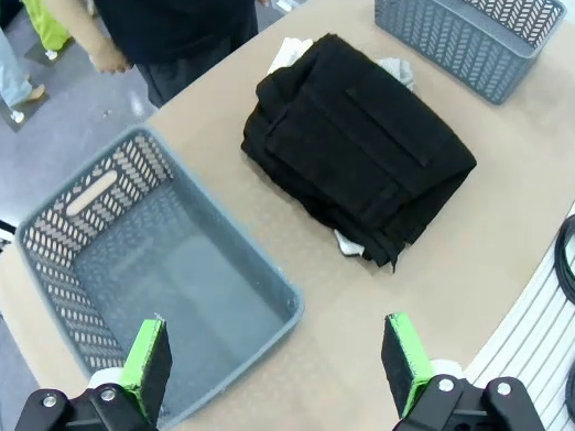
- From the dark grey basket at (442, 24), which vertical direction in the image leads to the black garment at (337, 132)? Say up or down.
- Down.
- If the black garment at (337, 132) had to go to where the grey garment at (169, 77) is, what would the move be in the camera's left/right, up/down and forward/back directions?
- Left by 30.7 cm, then up by 20.1 cm, then forward by 41.9 cm.
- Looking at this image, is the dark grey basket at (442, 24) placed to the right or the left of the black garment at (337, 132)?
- Right.
